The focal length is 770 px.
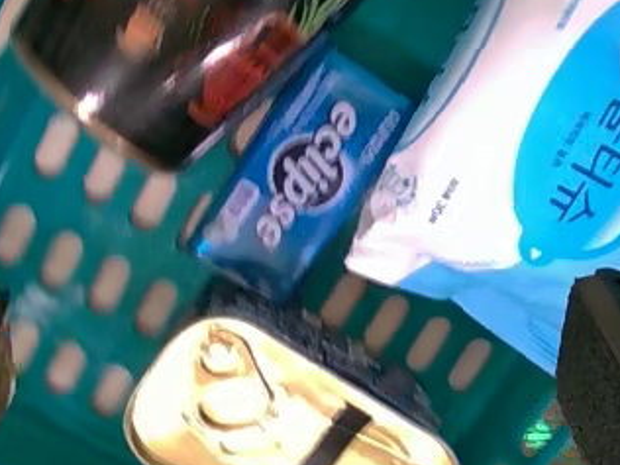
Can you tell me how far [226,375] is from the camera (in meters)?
0.222

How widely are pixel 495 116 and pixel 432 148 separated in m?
0.019

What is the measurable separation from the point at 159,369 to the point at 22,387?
0.084 meters

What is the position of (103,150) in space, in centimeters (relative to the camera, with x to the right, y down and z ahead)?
(-6.8, -2.7, 25.3)

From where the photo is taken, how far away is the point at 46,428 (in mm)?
279

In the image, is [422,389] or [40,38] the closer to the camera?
[40,38]

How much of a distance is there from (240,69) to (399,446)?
4.74 inches

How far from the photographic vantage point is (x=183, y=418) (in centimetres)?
22.6

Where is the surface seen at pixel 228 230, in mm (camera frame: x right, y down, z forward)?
(-25, -1, 237)

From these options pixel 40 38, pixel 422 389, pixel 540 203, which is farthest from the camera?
pixel 422 389

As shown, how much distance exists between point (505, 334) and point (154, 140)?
0.417 ft

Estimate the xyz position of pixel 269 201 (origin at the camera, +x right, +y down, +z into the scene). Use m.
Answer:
(-0.012, -0.010, 0.234)

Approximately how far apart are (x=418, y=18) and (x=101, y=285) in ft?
0.457

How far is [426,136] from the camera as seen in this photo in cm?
21.2

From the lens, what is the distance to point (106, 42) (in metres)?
0.182

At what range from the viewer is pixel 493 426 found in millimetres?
271

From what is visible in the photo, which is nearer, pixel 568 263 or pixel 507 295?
pixel 568 263

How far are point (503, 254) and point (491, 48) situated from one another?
57 mm

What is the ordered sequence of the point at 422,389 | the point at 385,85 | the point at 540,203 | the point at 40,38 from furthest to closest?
the point at 422,389 → the point at 385,85 → the point at 540,203 → the point at 40,38

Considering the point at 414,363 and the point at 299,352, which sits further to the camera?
the point at 414,363

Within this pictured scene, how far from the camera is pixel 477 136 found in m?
0.204

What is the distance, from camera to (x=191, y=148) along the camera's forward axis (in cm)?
20.2

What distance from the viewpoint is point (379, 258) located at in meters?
0.231
